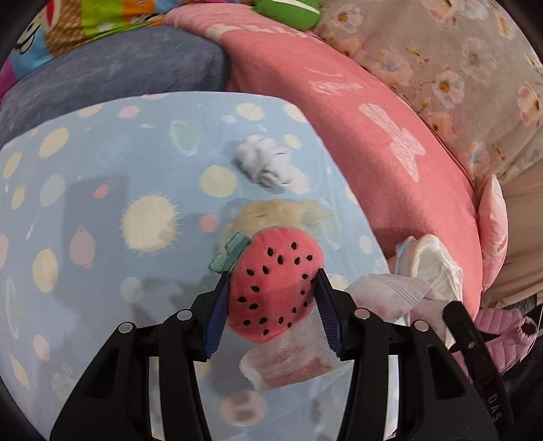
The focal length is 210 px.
Q: Which statement about distance from the camera is false: the crumpled white tissue ball is nearer or the red strawberry plush at 275,285 is nearer?
A: the crumpled white tissue ball is nearer
Q: Were the two exactly the same model, which would appear bigger in this gripper's view, the cream plush at 282,212 or the pink-white wrapper?
A: the pink-white wrapper
Q: If the two were slid sideways, each keeping its distance from the camera, until they overlapped in the picture, which of the crumpled white tissue ball or the pink-white wrapper would be partly hidden?
A: the crumpled white tissue ball
Q: Compared with the pink-white wrapper, does the red strawberry plush at 275,285 have more room between it and the photo's bottom edge?
A: yes
